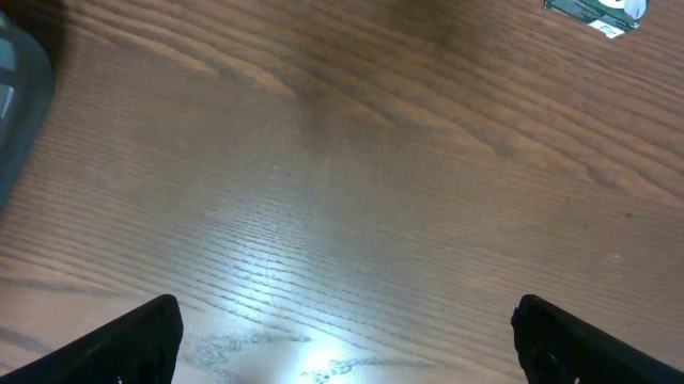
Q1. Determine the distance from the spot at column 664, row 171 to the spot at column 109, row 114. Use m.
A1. Around 0.442 meters, point to point.

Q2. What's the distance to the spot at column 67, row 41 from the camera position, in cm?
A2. It's about 24.4 centimeters away.

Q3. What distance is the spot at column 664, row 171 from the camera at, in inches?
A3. Maybe 11.3 inches.

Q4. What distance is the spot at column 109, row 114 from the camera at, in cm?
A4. I'd say 25.1 centimeters.

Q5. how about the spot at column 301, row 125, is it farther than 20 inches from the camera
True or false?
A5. False

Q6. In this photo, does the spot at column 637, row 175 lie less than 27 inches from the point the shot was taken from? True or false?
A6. True

